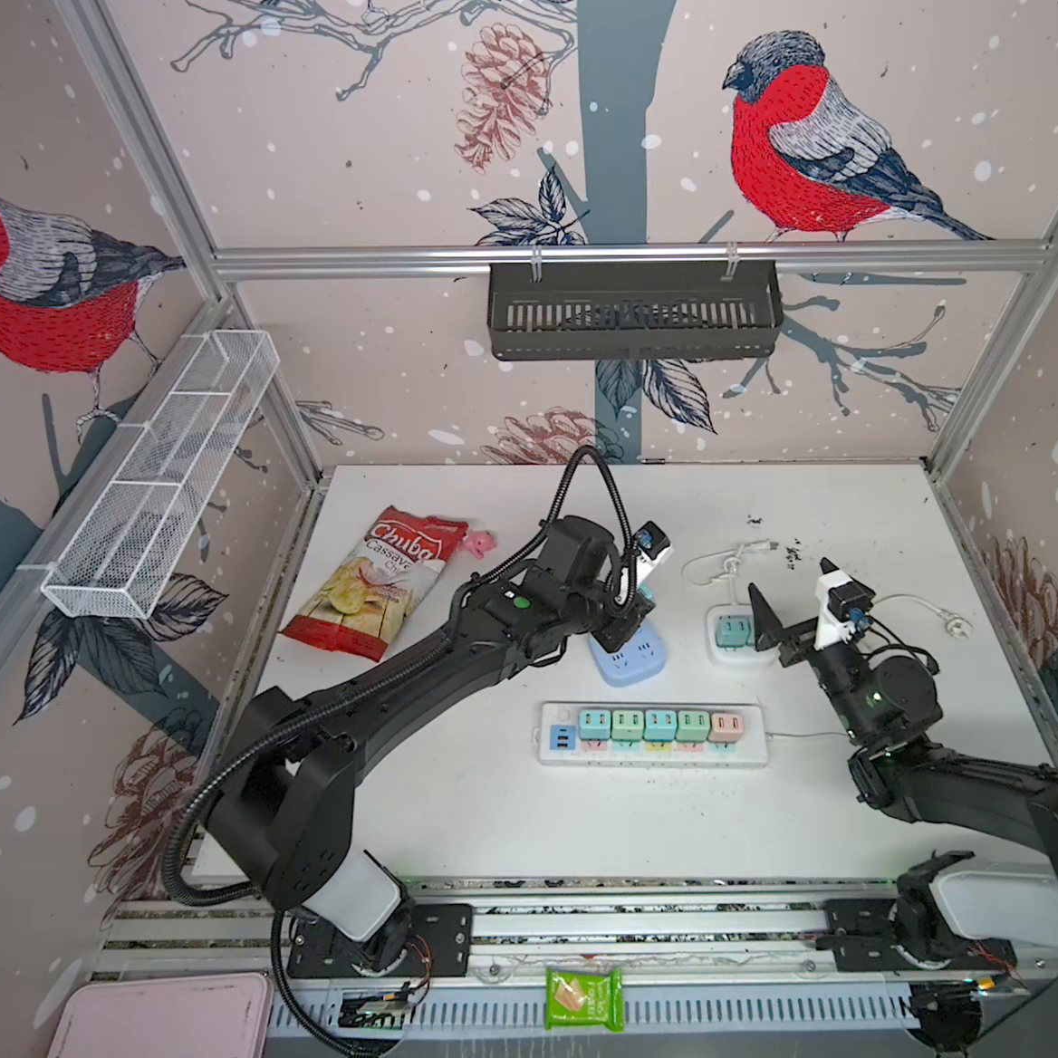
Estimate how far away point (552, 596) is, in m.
0.645
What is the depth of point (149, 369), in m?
0.858
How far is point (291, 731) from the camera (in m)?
0.436
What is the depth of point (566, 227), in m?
0.947
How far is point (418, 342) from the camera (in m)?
1.081
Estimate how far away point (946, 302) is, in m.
1.023
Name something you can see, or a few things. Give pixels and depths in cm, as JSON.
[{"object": "green charger plug", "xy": [694, 726], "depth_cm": 83.9}, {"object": "pink USB charger plug", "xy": [725, 728], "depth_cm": 83.6}, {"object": "white multicolour power strip", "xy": [641, 735], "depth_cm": 85.6}]
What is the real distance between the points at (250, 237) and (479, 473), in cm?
52.1
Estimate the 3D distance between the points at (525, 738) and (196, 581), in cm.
52.3
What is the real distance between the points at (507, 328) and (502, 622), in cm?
51.3
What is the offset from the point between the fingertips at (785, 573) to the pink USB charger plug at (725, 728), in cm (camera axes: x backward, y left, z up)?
-2.6, 6.9, -19.9
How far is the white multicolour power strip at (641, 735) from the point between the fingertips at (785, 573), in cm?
27.9
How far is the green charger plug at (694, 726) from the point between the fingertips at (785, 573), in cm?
22.7
